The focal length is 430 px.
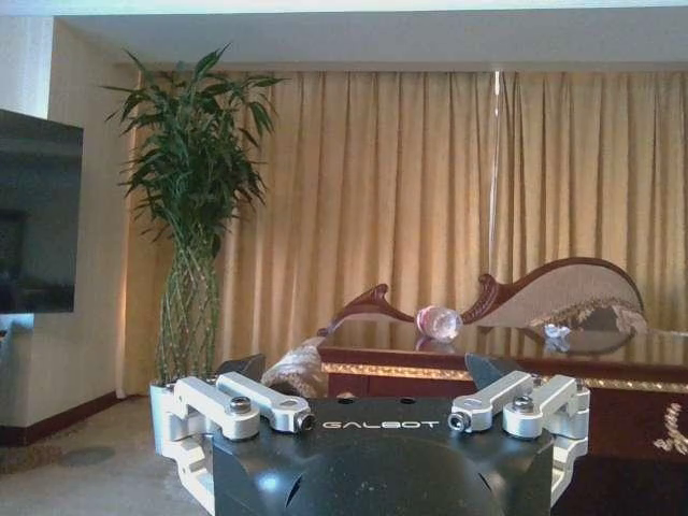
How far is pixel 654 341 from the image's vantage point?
2.930ft

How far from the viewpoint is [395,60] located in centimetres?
269.5

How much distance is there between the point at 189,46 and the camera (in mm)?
2566

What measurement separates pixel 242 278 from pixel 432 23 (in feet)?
6.283

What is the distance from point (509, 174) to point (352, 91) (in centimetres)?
119.6

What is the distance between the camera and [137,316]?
9.618 ft

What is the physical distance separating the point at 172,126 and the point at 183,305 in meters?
0.933

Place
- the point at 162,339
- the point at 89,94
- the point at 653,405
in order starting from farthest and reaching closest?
the point at 89,94 → the point at 162,339 → the point at 653,405

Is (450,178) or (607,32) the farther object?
(450,178)

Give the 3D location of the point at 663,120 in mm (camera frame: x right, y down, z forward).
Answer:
(2073, -933, 2750)

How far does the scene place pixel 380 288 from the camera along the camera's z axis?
7.487 feet

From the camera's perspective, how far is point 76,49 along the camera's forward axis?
7.996 ft

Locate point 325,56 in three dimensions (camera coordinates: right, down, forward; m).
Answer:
(-0.138, -1.304, 2.653)

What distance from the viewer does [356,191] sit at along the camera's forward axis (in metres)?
2.855

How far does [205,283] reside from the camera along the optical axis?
2228mm

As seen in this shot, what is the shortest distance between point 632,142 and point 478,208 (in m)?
1.094

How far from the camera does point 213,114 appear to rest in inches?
90.28

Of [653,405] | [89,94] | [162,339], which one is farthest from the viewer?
[89,94]

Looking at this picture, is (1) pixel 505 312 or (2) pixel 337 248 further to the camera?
(2) pixel 337 248

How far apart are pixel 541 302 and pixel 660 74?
74.25 inches

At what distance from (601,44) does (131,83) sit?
300.3cm

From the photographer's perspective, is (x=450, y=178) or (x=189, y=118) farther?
(x=450, y=178)

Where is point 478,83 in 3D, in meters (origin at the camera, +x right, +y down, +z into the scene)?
(0.887, -1.213, 2.834)
